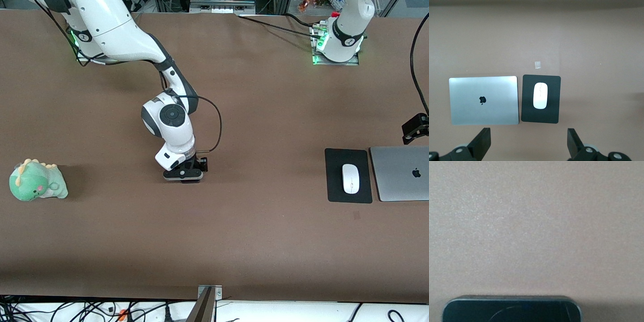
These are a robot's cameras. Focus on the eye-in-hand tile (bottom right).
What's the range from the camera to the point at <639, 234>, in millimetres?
I'd say 156 millimetres.

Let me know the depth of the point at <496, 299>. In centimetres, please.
Roughly 14.1 centimetres.

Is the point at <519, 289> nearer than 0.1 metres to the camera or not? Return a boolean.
false

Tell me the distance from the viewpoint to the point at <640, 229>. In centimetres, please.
It's 15.7 centimetres away.

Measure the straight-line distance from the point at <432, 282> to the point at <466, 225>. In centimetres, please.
It comes to 4.0 centimetres.

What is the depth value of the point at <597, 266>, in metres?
The depth is 0.155 metres.

